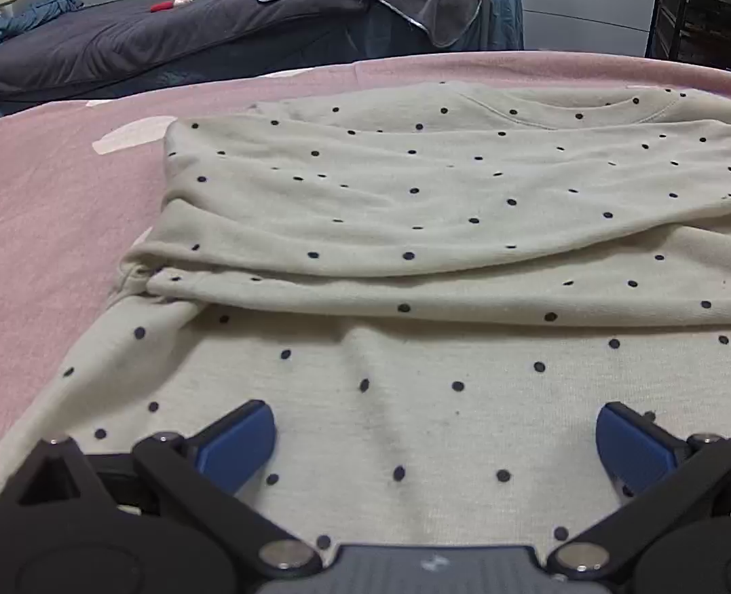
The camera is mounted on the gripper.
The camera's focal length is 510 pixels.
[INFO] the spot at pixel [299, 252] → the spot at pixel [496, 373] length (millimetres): 87
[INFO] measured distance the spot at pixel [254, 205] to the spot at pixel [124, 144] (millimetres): 185
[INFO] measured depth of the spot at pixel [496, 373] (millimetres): 150
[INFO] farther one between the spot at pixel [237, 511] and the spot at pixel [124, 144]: spot at pixel [124, 144]
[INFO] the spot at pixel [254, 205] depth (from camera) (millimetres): 216
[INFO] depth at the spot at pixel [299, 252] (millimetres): 191
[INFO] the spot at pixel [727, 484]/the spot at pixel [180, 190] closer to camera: spot at pixel [727, 484]
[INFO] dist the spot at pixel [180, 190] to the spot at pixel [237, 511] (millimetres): 174
